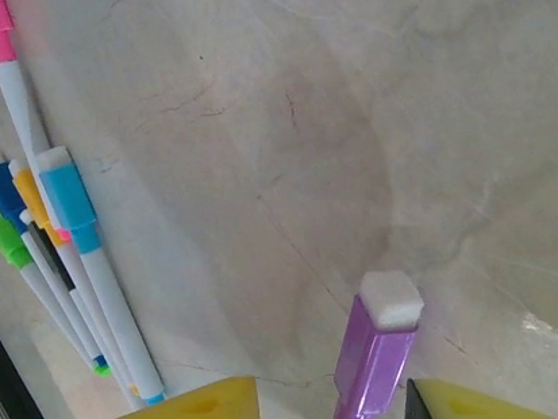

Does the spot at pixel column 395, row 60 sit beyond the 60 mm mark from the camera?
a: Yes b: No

a

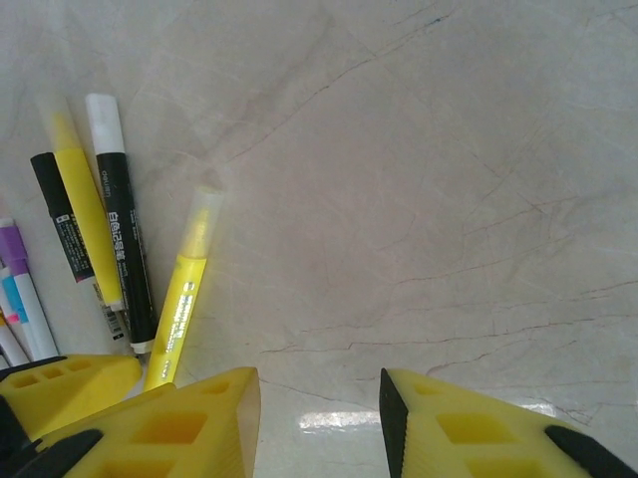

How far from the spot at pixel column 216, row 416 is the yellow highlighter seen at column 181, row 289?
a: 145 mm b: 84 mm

a

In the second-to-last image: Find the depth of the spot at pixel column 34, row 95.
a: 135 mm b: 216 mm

b

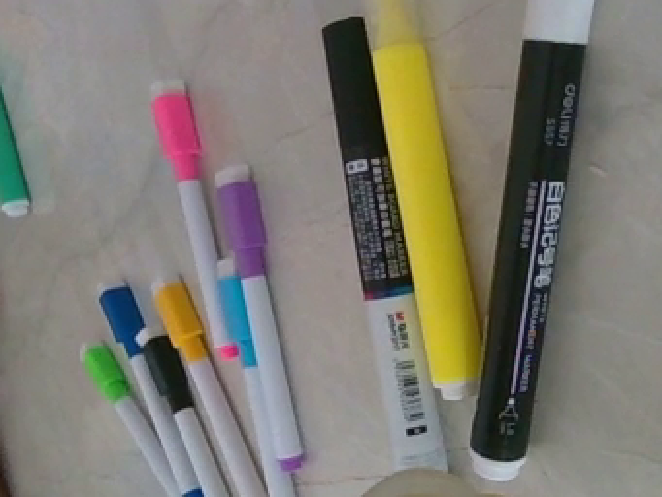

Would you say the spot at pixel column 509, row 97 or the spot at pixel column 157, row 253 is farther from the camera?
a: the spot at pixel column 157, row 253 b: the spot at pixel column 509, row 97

a

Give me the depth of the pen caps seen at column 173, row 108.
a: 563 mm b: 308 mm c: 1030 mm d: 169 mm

b

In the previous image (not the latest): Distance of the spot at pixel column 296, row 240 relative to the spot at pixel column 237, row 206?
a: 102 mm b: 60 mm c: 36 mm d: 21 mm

c

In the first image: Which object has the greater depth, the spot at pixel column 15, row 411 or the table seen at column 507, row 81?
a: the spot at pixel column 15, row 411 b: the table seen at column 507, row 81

a

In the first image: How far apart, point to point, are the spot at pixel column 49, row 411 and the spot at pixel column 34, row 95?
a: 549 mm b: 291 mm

b

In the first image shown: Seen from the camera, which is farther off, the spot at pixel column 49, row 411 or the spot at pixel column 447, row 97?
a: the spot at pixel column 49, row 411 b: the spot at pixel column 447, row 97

a

